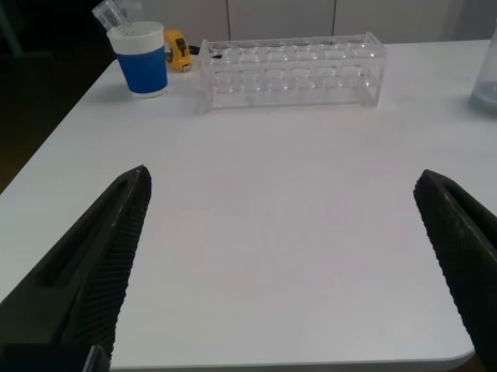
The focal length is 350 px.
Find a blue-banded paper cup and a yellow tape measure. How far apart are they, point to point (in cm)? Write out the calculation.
Blue-banded paper cup: pixel (139, 46), depth ≈ 46.8 cm
Yellow tape measure: pixel (178, 59), depth ≈ 58.2 cm
Offset in the image plane ≈ 4.0 cm
Depth offset = 58.2 - 46.8 = 11.4 cm
Straight-line distance = sqrt(offset in the image plane^2 + depth offset^2) = sqrt(4.0^2 + 11.4^2) = 12.1 cm
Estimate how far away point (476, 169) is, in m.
0.351
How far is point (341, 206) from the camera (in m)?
0.319
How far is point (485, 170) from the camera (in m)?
0.349
